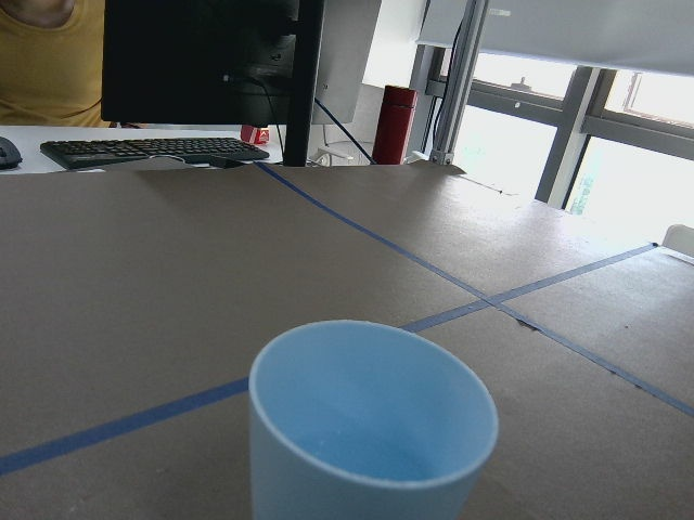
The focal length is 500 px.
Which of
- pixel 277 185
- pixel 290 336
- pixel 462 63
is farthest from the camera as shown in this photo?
pixel 462 63

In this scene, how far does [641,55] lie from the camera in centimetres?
176.1

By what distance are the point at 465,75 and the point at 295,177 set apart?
372 millimetres

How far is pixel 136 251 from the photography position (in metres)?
0.41

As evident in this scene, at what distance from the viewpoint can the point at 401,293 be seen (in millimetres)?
418

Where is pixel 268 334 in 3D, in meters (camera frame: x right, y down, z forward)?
(-0.052, 0.050, 0.327)

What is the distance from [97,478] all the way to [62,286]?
0.583 ft

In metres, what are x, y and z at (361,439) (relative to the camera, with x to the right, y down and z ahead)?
(0.006, 0.072, 0.199)

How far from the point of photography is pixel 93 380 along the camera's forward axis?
0.26m

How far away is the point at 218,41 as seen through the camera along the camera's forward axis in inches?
28.05

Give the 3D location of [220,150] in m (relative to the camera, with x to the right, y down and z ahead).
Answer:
(-0.279, -0.239, 1.103)

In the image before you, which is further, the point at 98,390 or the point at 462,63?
the point at 462,63

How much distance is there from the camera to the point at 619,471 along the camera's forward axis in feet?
0.86

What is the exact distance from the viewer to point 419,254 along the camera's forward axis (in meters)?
0.51

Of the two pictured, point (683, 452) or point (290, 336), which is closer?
point (290, 336)

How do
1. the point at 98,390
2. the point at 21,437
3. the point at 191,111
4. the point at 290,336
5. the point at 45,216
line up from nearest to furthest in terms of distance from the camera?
the point at 290,336 → the point at 21,437 → the point at 98,390 → the point at 45,216 → the point at 191,111

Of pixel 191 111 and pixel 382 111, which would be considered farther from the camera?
pixel 382 111

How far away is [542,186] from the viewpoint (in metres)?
2.20

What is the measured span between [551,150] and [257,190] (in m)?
1.87

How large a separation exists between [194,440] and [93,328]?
11.3cm

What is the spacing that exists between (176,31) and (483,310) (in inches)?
21.50

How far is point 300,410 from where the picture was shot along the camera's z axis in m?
0.19
